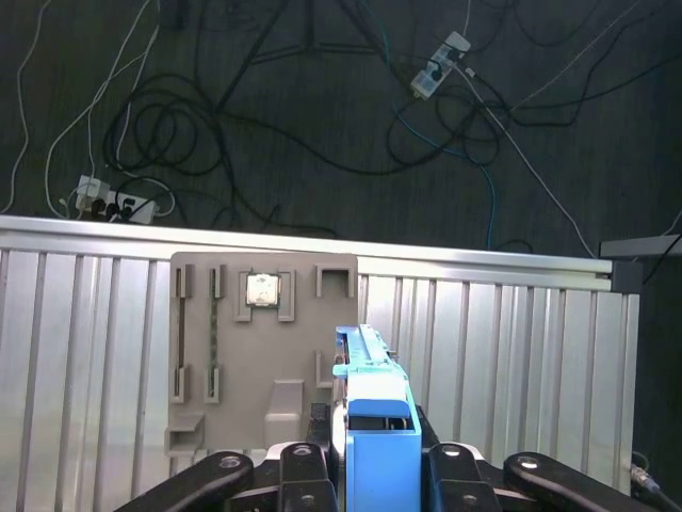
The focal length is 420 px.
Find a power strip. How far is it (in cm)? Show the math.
Pixel: (429, 79)
Edge pixels: (415, 96), (462, 38)
Apparent size = √((462 − 415)² + (96 − 38)²) = 75 px
Physical size ≈ 24.5 cm
Depth = focal length × physical size ÷ apparent size = 420 × 24.5 ÷ 75 = 137.2 cm
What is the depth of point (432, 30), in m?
1.340
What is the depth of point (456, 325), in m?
0.485
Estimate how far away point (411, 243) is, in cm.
132.5
